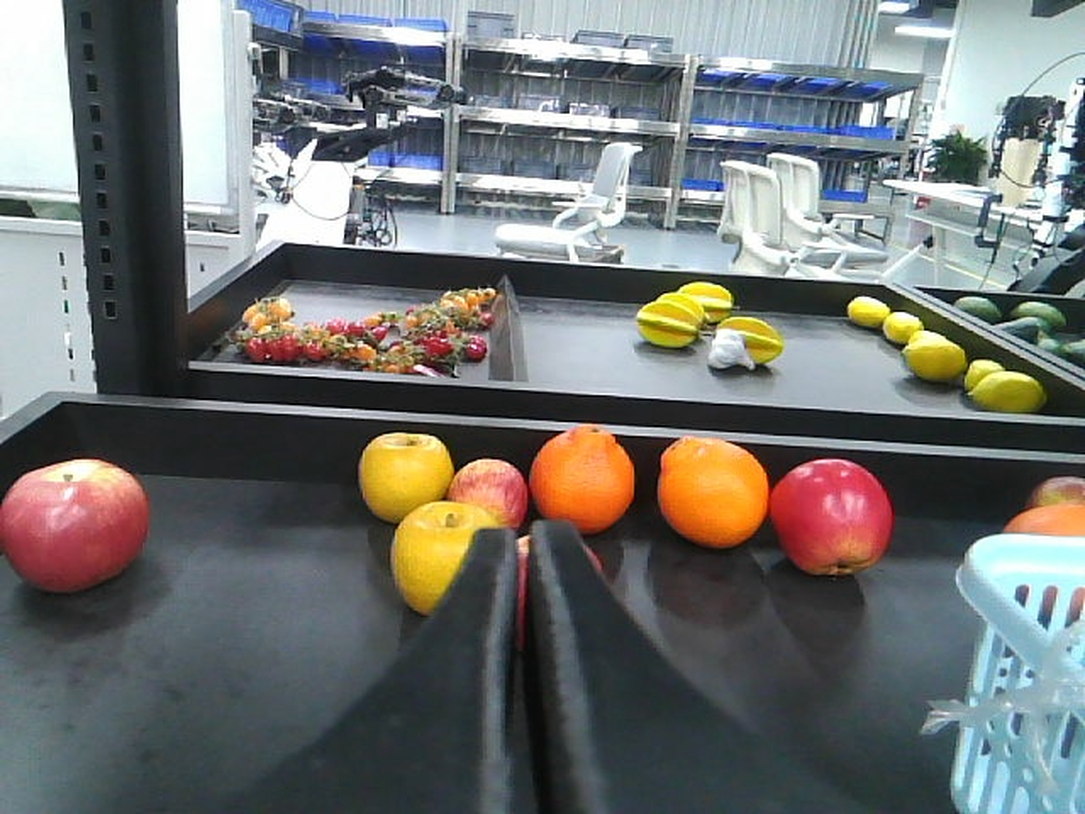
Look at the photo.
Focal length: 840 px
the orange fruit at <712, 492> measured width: 0.091m
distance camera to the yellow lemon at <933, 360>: 1.208m
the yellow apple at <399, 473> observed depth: 0.694m
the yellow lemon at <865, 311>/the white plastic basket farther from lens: the yellow lemon
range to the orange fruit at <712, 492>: 0.689m
